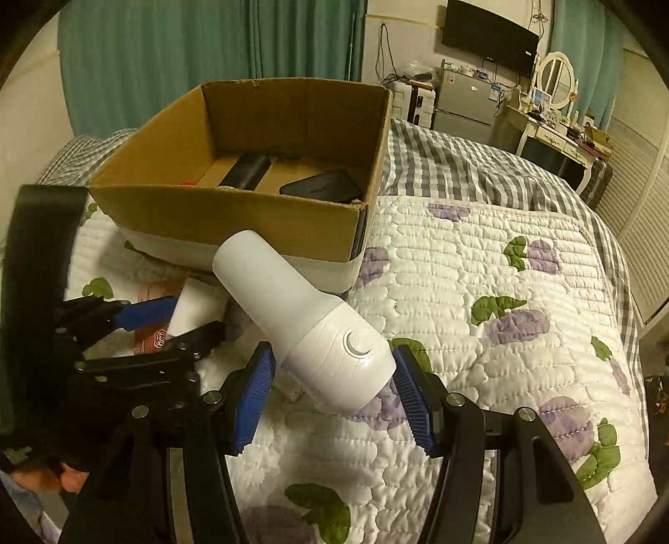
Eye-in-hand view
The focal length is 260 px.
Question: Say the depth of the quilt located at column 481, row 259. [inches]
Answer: 8.5 inches

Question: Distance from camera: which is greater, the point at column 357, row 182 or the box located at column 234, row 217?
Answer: the point at column 357, row 182

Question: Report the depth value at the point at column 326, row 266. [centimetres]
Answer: 15.2 centimetres

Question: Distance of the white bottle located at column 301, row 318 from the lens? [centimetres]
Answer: 10.0 centimetres

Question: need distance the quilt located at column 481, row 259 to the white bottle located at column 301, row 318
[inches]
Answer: 7.6 inches

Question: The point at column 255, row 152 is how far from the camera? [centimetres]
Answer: 29.1 centimetres

